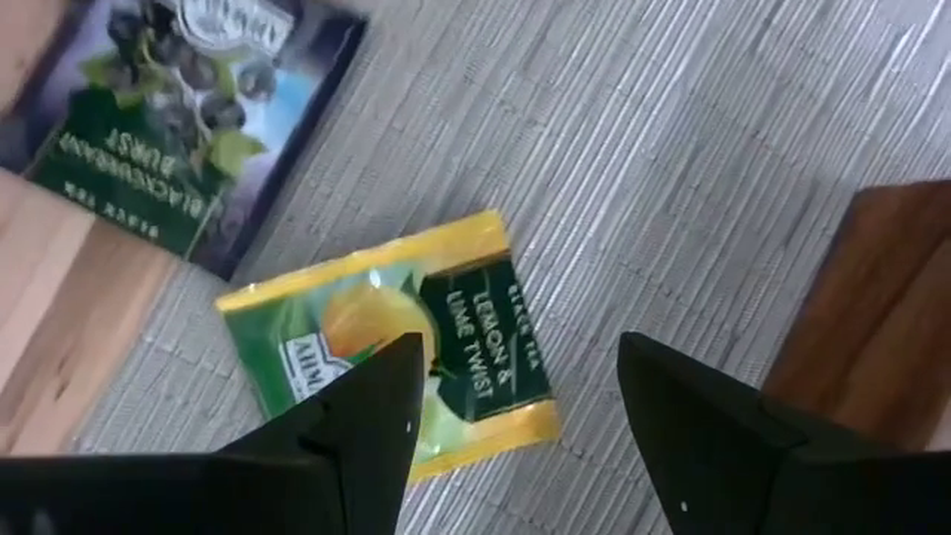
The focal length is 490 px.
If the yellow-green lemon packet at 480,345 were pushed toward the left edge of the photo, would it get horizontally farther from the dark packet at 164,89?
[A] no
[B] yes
[A]
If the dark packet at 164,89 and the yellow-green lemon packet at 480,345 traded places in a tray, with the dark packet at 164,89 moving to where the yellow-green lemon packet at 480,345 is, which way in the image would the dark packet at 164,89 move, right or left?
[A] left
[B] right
[B]
